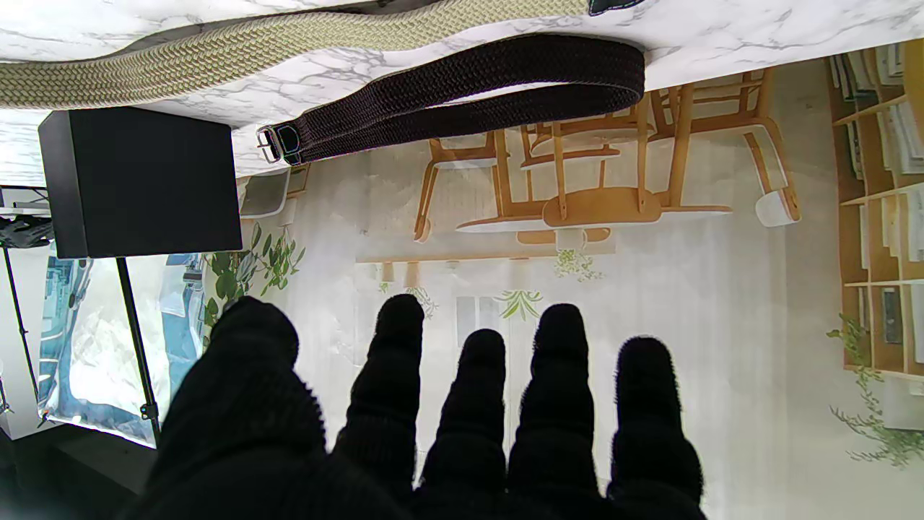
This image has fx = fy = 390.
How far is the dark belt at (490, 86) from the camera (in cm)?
39.1
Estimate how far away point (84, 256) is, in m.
0.370
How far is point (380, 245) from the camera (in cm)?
78.9
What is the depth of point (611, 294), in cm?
62.9
